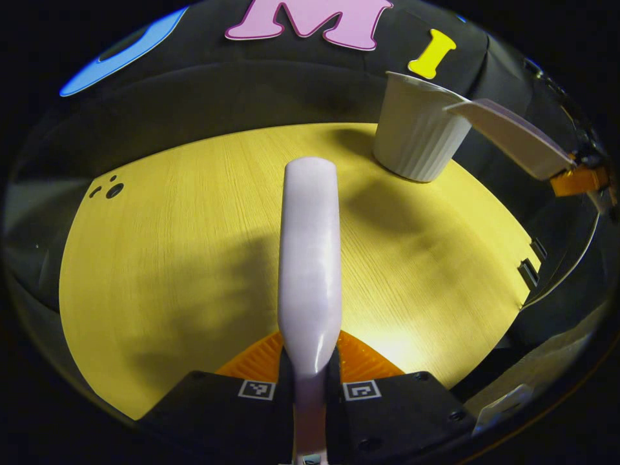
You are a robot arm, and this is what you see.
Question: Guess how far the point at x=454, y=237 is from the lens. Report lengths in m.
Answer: 0.291

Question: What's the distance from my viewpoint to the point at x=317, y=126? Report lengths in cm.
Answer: 49.3

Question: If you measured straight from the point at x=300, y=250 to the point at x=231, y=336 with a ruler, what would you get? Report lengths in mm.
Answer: 142

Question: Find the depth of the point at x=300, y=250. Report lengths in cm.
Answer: 12.2

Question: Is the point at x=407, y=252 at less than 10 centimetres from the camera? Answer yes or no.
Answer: no

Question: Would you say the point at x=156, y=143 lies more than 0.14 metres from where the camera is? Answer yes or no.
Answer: yes

